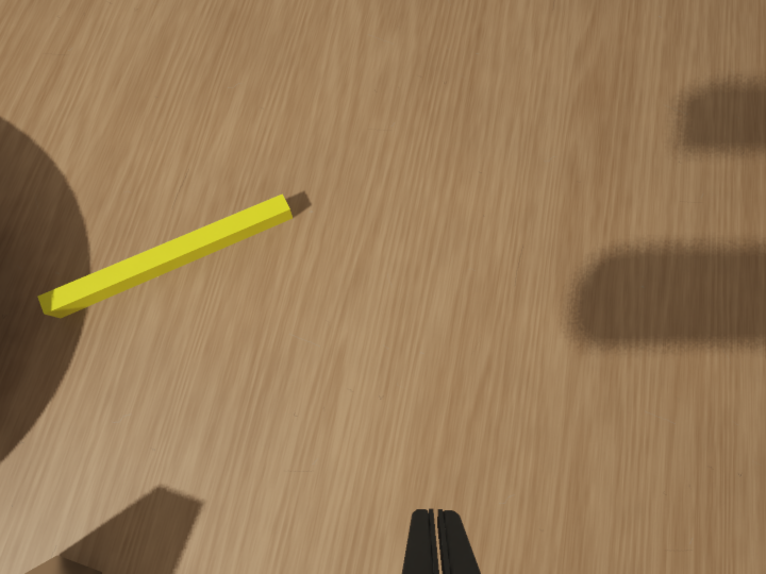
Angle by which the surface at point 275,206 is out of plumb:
90 degrees
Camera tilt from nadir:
14 degrees
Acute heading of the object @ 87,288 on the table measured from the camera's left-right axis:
27 degrees
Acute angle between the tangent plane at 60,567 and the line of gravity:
0 degrees
